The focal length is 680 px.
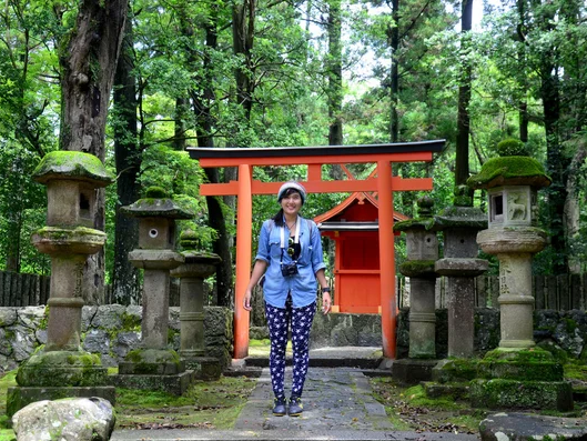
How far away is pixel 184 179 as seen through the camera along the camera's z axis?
16.4 meters

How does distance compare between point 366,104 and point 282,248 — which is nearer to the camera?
point 282,248

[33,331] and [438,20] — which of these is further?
[438,20]

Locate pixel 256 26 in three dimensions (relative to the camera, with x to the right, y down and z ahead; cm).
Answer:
(-110, -582, 2047)

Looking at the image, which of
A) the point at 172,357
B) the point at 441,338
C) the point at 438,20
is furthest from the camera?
the point at 438,20

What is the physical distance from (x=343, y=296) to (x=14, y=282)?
28.1 feet

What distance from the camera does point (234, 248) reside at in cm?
2003

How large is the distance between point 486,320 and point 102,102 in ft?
20.7

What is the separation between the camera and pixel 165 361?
24.0 feet

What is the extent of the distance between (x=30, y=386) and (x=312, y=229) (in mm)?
2596

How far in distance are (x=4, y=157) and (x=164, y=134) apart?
4576 mm

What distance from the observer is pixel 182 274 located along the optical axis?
9.28 meters

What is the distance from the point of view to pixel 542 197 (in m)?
18.4

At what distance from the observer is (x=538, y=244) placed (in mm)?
6064

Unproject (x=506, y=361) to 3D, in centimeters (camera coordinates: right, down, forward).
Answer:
(183, 121, 587)

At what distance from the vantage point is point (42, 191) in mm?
15510

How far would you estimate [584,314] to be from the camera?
31.6 ft

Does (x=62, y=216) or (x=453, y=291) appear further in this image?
(x=453, y=291)

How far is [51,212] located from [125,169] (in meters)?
8.46

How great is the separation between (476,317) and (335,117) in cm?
1480

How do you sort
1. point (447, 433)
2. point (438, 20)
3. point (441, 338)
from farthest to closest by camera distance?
point (438, 20) → point (441, 338) → point (447, 433)

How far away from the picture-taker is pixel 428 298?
8.96m

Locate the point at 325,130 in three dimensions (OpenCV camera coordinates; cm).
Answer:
(144, -401, 3050)
